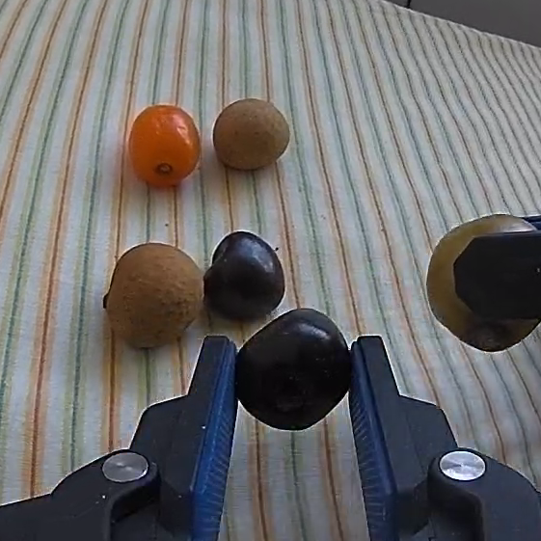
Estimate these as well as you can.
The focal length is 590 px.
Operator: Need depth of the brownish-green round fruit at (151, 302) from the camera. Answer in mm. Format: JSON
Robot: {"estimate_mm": 141}
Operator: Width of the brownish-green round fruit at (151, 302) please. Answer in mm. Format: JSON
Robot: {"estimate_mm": 23}
